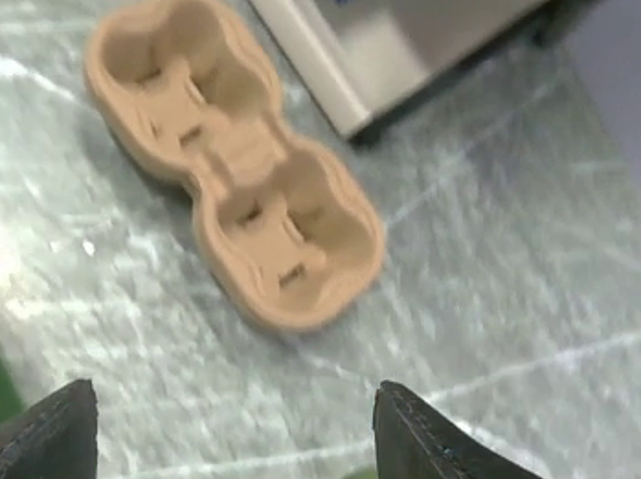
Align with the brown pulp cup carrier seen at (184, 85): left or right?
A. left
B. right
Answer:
A
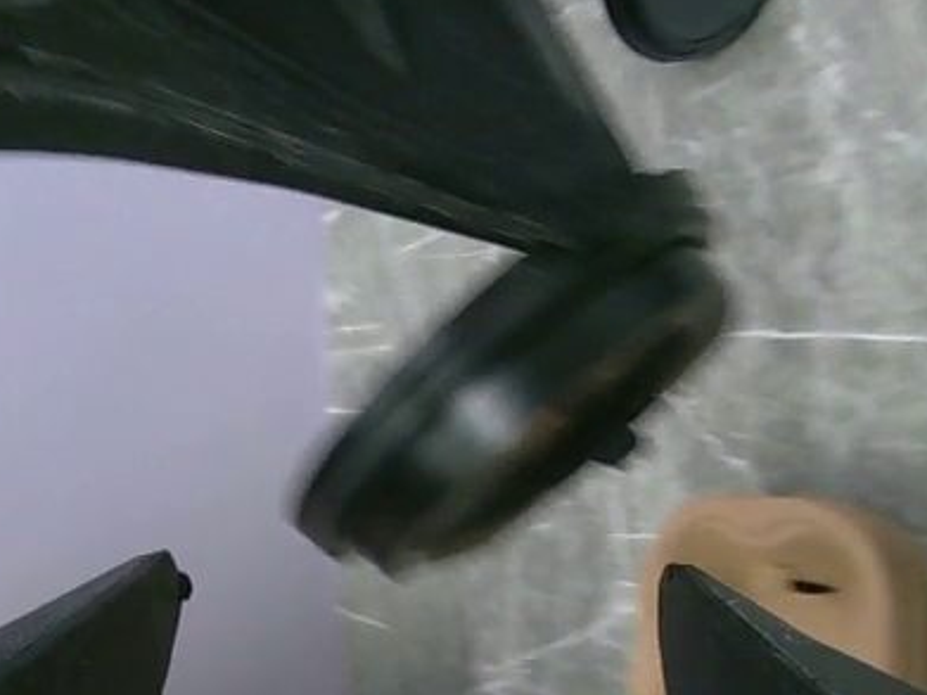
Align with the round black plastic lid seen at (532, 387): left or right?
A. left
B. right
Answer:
B
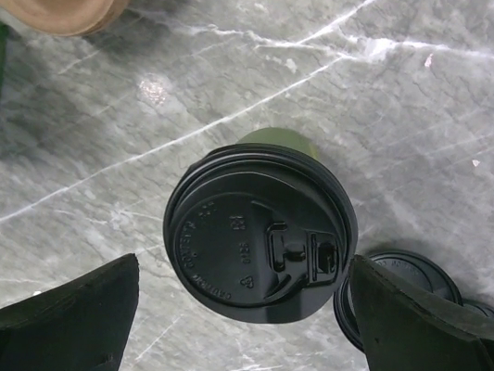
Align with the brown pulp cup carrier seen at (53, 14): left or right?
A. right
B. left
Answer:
B
